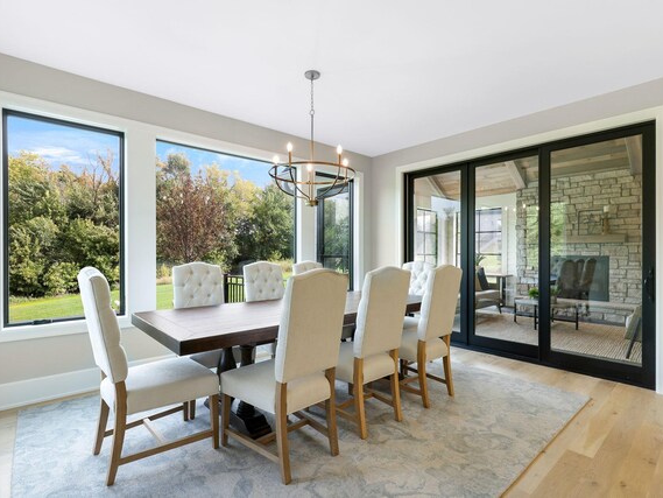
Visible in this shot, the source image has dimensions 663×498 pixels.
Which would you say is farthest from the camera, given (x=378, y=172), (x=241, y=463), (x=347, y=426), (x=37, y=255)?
(x=378, y=172)

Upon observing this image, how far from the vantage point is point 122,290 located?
130 inches

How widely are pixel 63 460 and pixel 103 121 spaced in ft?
8.58

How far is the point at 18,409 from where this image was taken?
2608mm

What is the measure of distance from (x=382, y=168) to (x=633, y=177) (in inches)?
116

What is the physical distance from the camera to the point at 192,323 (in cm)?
216

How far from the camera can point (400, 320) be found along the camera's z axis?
2449mm

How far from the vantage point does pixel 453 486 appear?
1.79 m

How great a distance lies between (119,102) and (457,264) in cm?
412

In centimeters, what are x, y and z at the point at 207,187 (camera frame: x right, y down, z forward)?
(-152, -76, 431)

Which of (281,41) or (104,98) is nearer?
(281,41)

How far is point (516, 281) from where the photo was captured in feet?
13.5

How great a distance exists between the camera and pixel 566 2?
7.00ft

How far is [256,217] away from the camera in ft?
15.2

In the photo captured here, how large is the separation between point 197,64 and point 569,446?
147 inches

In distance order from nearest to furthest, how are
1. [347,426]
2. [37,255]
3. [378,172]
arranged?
1. [347,426]
2. [37,255]
3. [378,172]

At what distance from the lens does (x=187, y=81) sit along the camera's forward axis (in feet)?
10.1

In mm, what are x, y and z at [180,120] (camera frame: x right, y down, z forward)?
(-1538, -1298, 3566)

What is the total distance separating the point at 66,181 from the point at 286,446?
289 cm

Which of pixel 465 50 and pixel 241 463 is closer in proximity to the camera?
pixel 241 463

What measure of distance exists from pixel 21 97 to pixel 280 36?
2085 mm

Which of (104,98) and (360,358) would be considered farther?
(104,98)

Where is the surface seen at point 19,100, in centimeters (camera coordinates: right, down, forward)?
(-241, -114, 269)
